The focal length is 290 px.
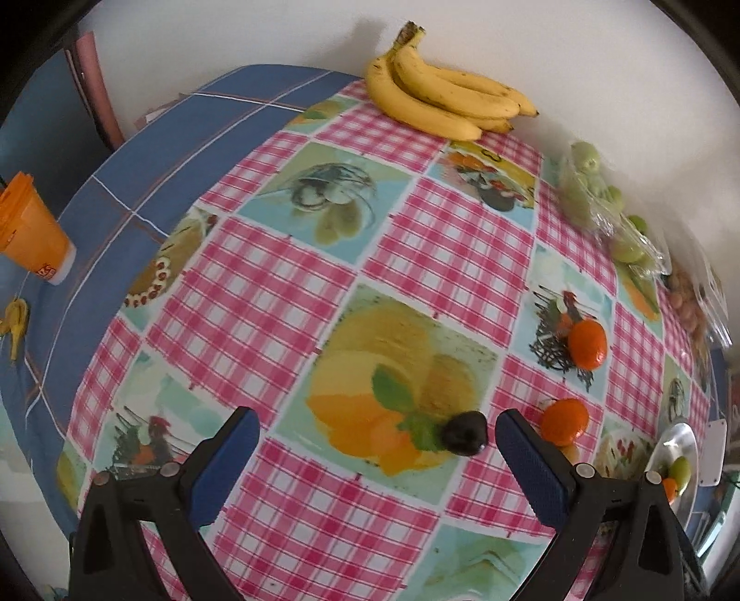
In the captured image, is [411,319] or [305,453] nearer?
[305,453]

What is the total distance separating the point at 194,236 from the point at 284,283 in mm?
97

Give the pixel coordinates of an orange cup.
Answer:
(30,236)

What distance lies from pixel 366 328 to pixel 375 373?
30mm

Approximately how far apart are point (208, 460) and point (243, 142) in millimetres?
310

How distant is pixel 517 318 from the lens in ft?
0.665

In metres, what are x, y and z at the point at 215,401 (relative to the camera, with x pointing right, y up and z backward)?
(-0.102, -0.049, -0.157)

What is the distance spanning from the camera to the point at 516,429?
88 millimetres

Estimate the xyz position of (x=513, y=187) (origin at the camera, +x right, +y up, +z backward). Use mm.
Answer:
(150, 150, -256)

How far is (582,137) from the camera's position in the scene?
0.248m

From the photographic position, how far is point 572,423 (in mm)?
148

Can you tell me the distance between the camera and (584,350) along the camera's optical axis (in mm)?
174

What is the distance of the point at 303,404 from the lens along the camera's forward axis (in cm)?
16.5

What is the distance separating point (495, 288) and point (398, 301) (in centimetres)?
8.0

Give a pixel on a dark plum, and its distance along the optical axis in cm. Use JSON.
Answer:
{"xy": [464, 433], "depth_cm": 15.3}

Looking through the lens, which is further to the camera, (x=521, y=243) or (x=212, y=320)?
(x=521, y=243)

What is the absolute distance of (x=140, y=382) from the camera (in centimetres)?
15.1

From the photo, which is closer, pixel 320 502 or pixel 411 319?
pixel 320 502

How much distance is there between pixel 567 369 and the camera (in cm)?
19.4
